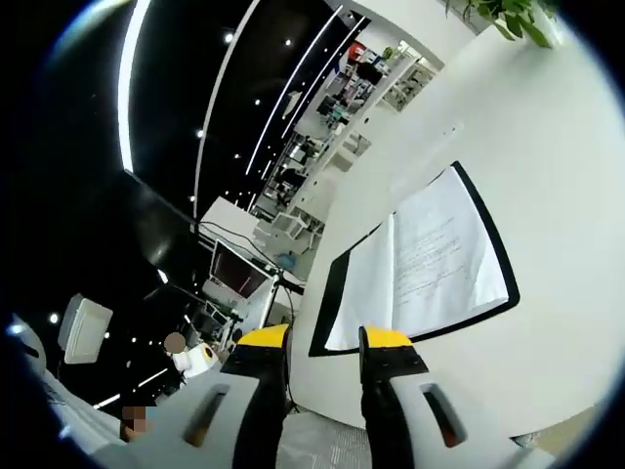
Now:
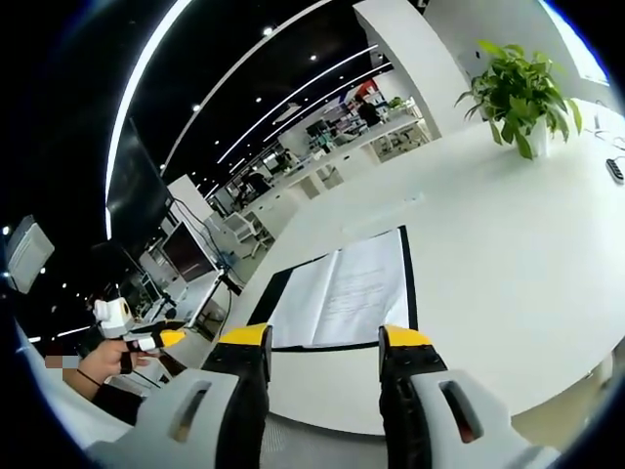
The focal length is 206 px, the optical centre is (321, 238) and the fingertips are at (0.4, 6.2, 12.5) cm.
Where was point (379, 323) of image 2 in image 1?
[469, 293]
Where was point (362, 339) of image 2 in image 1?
[453, 318]
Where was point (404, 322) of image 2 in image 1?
[500, 284]
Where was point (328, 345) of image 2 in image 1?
[412, 335]
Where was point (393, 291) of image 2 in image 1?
[474, 245]
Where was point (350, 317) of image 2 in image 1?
[430, 292]
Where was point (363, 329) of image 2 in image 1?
[451, 305]
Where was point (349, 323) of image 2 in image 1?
[431, 302]
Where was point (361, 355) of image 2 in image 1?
[457, 338]
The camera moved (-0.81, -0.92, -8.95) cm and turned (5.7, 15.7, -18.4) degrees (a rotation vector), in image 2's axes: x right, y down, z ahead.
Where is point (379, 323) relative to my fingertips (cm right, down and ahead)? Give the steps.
Match in image 1: (469, 293)
Lens distortion: too large to triangulate
Estimated depth ≈ 31.1 cm
Right of the camera ≈ 9.6 cm
Down from the camera ≈ 14.0 cm
From the fingertips = (right, down, depth) - fingertips = (9.6, 14.0, 31.1) - (0.4, 6.2, 12.5) = (9.2, 7.8, 18.6) cm
Is that point where the fingertips would close? no
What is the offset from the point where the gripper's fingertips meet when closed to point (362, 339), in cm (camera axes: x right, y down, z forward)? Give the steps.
Match in image 1: (453, 318)
Lens distortion: too large to triangulate
Estimated depth ≈ 30.8 cm
Right of the camera ≈ 6.9 cm
Down from the camera ≈ 16.7 cm
From the fingertips = (right, down, depth) - fingertips = (6.9, 16.7, 30.8) - (0.4, 6.2, 12.5) = (6.5, 10.5, 18.3) cm
Is that point where the fingertips would close? no
